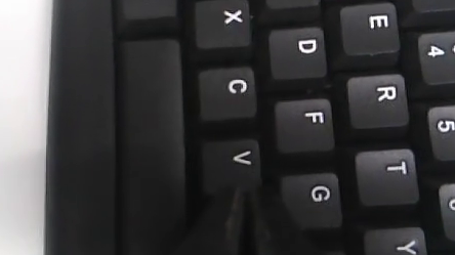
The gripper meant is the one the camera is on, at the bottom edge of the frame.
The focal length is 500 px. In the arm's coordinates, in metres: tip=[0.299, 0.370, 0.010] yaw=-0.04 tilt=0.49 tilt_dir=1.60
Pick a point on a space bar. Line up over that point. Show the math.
Space bar: at (149, 73)
Where the gripper would land: (246, 248)
Offset right in the image ≈ -0.027 m
Offset up in the image ≈ 0.043 m
Image right, in the arm's axes = (cos(yaw), sin(yaw)) = (cos(-0.04), sin(-0.04)) = (0.999, -0.040)
Image up, in the arm's axes = (-sin(yaw), cos(yaw)) = (0.040, 0.999)
Move = offset right × image right + offset up × image up = -0.027 × (0.999, -0.040) + 0.043 × (0.040, 0.999) = (-0.025, 0.044) m
Target = tip + move = (0.299, 0.370) + (-0.025, 0.044) = (0.274, 0.414) m
Distance to move = √((-0.025)² + 0.044²) = 0.051 m
Lined up before the move (within 0.02 m)? 0.051 ≥ 0.02, so no
